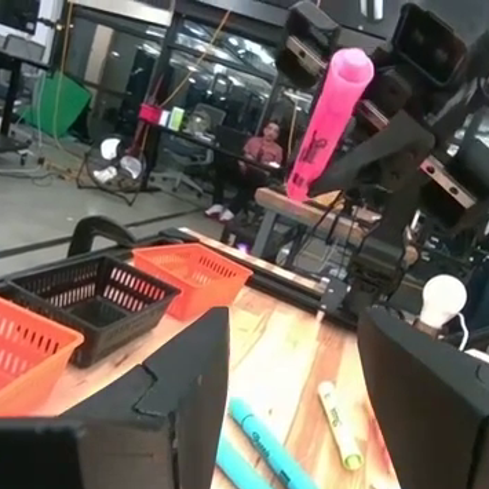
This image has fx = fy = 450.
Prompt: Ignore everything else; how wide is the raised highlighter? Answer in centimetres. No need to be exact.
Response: 2 cm

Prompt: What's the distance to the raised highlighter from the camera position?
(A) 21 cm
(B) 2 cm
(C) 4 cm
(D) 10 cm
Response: A

